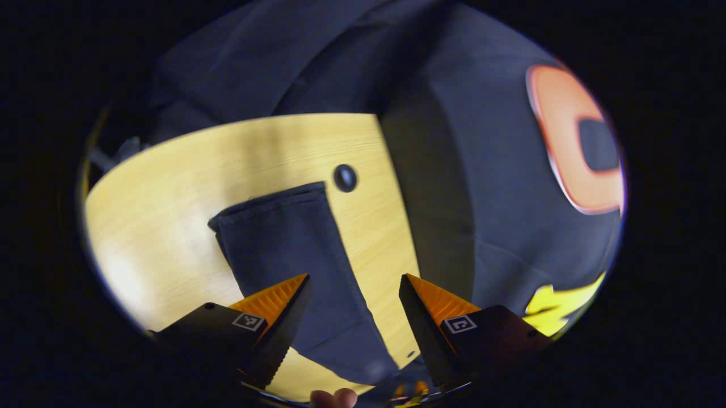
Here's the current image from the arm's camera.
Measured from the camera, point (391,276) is 17 inches away.
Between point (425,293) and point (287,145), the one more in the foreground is point (425,293).
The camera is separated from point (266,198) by 10 inches.
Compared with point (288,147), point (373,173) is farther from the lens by 5 inches.
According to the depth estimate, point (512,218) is 10 inches from the camera.
